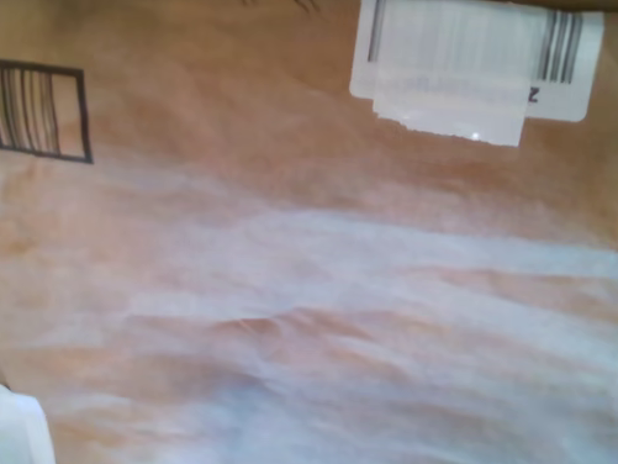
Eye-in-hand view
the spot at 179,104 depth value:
26 cm
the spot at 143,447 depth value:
42 cm
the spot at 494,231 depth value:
26 cm
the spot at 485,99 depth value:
24 cm
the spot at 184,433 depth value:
40 cm
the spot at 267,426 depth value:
38 cm
